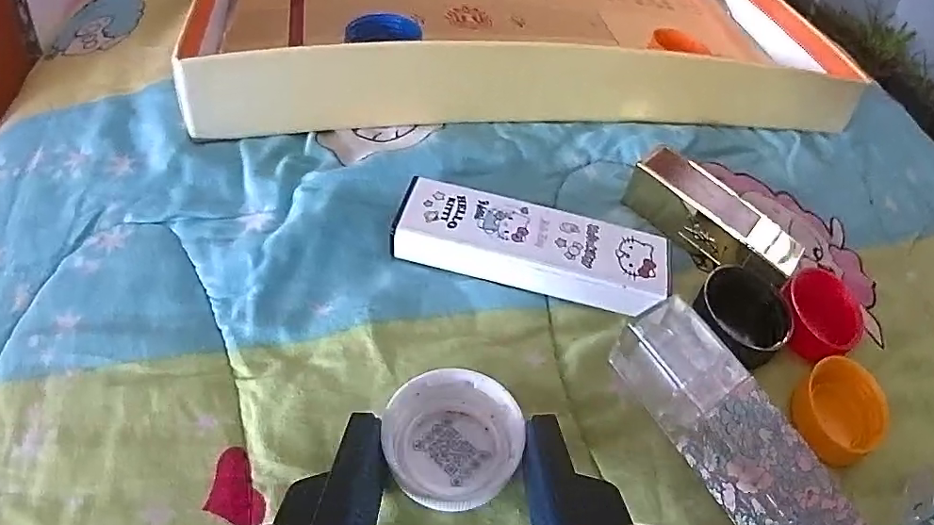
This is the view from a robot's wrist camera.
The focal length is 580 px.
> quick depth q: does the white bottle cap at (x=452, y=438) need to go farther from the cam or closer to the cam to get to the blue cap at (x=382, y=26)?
farther
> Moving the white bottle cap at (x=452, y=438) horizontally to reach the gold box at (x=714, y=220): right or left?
right
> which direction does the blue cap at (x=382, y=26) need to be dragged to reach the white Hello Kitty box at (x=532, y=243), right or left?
right
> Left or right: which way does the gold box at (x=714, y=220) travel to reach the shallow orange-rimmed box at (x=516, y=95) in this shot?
left
